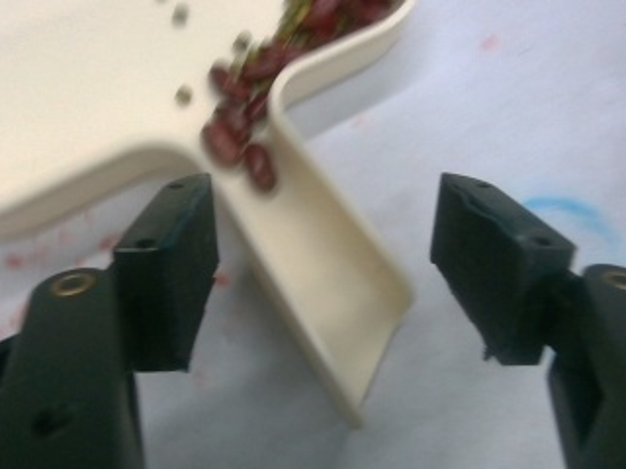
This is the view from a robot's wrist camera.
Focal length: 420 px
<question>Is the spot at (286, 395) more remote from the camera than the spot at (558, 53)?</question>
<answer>no</answer>
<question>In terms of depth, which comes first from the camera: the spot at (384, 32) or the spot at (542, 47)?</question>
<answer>the spot at (384, 32)</answer>
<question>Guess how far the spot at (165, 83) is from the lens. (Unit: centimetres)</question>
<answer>about 13.2 centimeters</answer>
